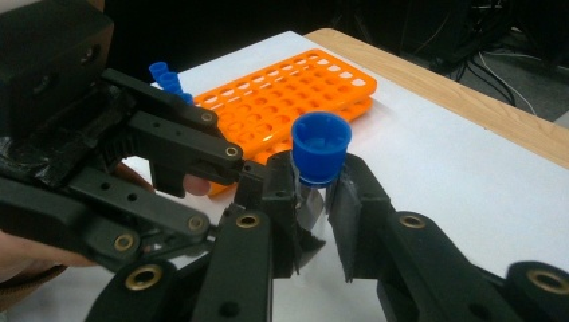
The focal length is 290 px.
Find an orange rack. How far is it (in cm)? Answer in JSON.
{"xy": [310, 83], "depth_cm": 35.8}
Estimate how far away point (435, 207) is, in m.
0.279
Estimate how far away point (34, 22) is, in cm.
8.8
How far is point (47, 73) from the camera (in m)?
0.091
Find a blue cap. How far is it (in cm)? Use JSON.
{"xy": [321, 130], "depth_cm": 7.2}
